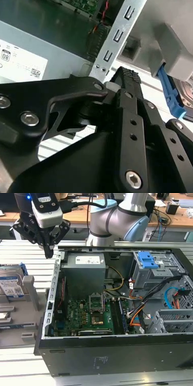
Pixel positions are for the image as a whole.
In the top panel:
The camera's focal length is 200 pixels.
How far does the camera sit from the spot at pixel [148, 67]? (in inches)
Depth: 14.6 inches.
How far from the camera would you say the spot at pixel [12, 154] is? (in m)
Close to 0.071 metres.
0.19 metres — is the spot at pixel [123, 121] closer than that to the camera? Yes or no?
Yes.
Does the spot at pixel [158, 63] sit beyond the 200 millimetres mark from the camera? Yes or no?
Yes.
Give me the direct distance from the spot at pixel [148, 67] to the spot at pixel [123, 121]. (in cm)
Around 30.1 centimetres, point to point.
